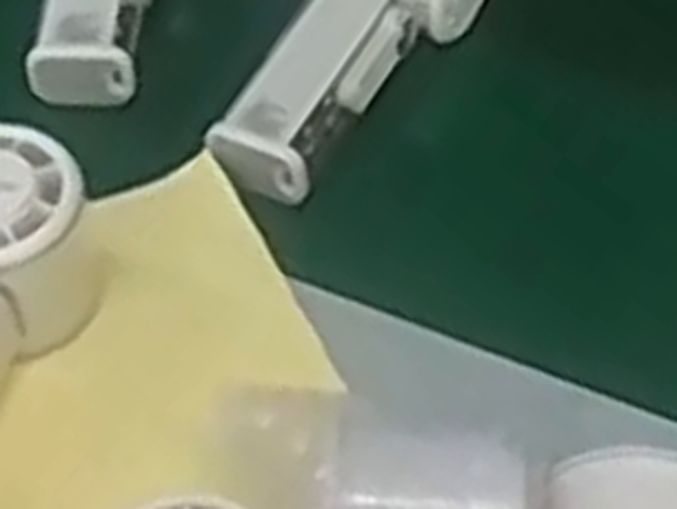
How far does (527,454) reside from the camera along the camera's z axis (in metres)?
0.500

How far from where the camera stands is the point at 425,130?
73.8cm

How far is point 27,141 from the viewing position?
579mm

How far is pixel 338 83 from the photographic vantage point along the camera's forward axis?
653 millimetres

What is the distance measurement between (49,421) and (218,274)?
0.073 metres

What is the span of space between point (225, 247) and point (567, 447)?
15.1 cm

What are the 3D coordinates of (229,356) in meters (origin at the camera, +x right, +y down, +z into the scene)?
(-0.034, 0.032, 0.555)

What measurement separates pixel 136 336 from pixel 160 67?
1.876ft

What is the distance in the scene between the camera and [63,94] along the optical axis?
26.78 inches

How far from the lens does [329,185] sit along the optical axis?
0.693m

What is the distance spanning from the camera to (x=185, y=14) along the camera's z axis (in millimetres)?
1144

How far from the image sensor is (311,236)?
26.52 inches

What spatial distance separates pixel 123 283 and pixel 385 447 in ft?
0.455

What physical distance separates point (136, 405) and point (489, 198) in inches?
9.00

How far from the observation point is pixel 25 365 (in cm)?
58.2

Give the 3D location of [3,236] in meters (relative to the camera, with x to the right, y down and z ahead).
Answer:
(-0.105, -0.006, 0.552)

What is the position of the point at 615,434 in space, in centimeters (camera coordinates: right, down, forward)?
(8.2, 5.3, 51.9)
